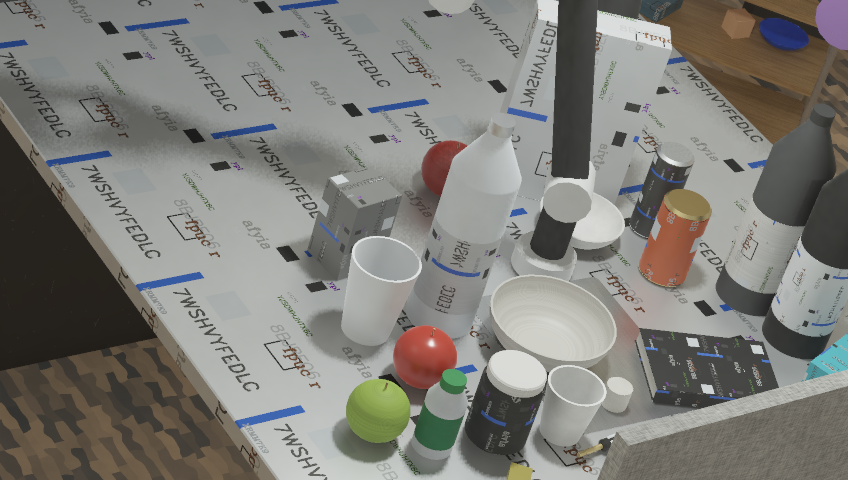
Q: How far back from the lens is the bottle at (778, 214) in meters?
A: The bottle at (778, 214) sits about 3.27 m away.
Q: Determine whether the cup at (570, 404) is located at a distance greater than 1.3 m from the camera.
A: yes
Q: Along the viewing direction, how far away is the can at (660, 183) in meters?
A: The depth is 3.39 m.
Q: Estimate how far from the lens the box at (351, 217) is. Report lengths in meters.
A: About 3.15 m.
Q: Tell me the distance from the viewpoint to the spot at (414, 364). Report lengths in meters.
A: Depth: 3.03 m.
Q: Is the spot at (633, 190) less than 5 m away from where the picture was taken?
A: yes
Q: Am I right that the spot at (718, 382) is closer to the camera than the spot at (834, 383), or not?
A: no
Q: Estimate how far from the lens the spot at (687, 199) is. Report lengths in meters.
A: I'd estimate 3.33 m.
